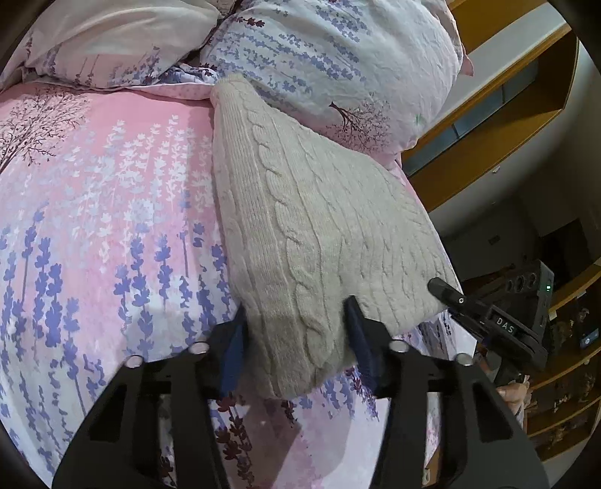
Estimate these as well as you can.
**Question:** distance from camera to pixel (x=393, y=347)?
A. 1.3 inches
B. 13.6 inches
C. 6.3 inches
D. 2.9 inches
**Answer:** D. 2.9 inches

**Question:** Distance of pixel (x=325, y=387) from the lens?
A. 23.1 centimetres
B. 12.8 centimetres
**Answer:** B. 12.8 centimetres

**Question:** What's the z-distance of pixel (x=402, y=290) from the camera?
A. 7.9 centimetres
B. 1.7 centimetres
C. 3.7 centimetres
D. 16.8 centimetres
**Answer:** D. 16.8 centimetres

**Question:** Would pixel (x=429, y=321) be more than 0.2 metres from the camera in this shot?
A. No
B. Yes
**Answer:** B. Yes

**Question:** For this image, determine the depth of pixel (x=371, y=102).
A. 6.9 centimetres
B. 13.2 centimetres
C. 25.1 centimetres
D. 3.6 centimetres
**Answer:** C. 25.1 centimetres

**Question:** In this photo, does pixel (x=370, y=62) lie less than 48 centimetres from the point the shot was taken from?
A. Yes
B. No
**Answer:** A. Yes

